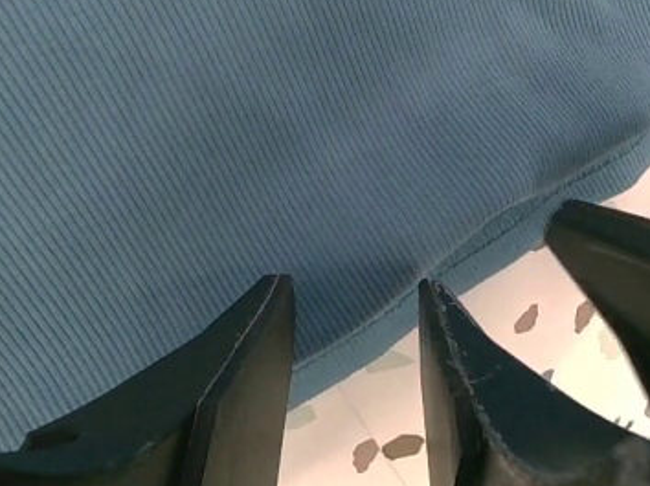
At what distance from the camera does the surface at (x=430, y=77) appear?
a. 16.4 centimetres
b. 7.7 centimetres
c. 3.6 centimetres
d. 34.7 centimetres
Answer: a.
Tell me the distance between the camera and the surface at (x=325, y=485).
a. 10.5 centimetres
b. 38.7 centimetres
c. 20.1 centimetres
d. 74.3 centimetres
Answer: c.
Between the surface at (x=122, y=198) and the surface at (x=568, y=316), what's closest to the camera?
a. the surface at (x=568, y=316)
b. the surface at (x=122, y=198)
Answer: b.
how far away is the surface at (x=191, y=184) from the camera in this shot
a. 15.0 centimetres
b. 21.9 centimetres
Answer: a.
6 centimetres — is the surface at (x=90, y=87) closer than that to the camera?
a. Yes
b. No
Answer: b.
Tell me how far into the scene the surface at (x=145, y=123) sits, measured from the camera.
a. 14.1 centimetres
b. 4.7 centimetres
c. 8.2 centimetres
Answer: a.
